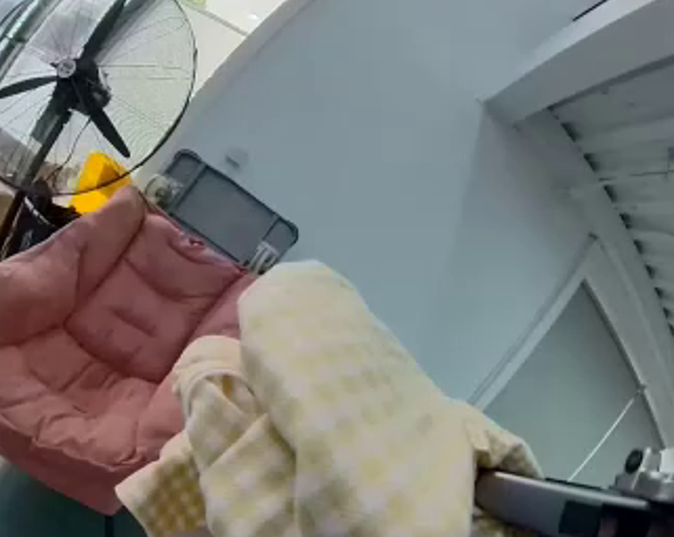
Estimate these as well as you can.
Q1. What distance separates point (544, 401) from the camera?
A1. 2055 mm.

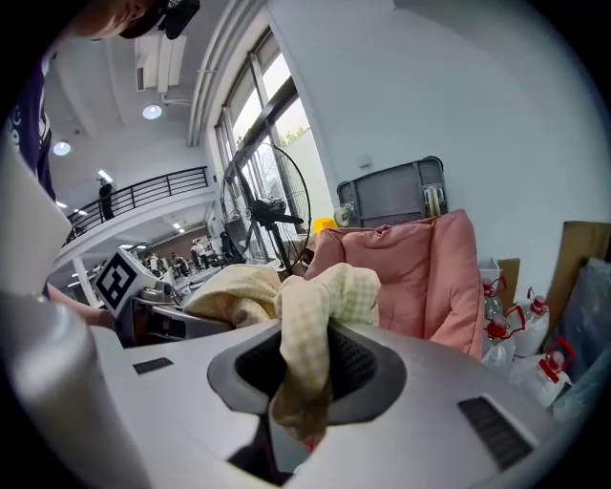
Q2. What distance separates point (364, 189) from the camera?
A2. 891 mm.

